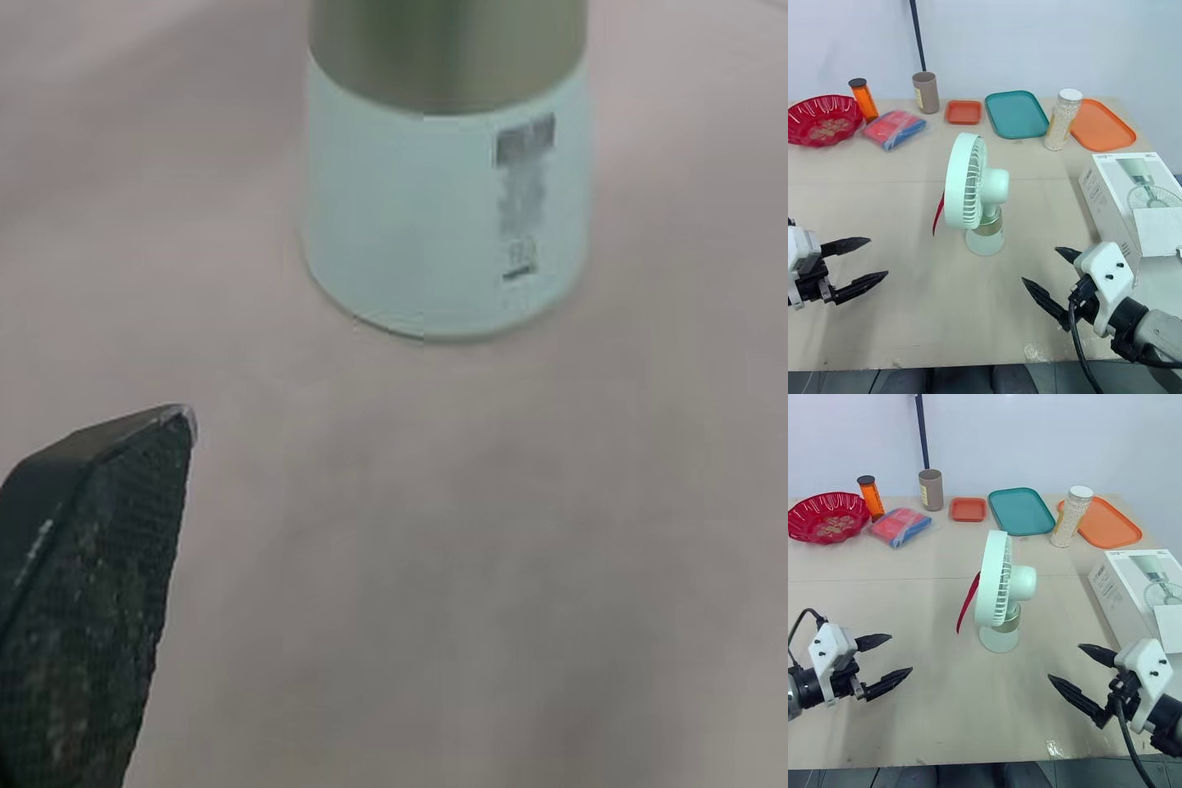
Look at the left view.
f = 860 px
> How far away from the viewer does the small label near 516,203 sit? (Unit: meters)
Roughly 0.198 m
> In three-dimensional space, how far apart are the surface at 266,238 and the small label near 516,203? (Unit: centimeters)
Roughly 7.9 cm
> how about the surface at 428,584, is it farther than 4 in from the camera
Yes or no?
Yes
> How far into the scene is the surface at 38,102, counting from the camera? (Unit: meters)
Roughly 0.281 m
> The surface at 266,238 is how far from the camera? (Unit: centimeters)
Roughly 24.4 cm
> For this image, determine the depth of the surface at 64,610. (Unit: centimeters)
Roughly 6.8 cm
